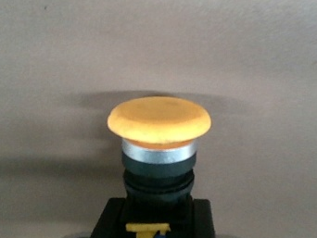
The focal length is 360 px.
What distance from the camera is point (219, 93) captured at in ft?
0.540

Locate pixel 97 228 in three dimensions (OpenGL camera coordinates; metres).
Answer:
(-0.022, -0.041, -0.138)

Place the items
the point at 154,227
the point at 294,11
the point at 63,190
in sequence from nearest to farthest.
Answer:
the point at 154,227 → the point at 294,11 → the point at 63,190

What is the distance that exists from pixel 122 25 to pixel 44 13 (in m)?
0.032

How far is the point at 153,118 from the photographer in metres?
0.129

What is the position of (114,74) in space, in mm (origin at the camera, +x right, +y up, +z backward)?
(-19, 20, -158)

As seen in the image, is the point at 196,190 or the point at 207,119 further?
the point at 196,190

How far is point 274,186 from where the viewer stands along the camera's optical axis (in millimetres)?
185

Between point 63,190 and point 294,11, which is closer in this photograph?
point 294,11

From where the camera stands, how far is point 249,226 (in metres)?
0.193

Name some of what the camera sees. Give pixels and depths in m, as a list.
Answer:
- button (160, 141): 0.124 m

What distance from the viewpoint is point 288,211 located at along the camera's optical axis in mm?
191

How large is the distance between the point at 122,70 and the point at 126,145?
0.039 m

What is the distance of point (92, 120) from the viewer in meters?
0.165

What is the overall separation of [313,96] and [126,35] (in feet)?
0.305

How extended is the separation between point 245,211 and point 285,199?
0.073ft

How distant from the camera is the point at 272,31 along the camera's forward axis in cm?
15.6

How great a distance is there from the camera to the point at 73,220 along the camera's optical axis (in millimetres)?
183
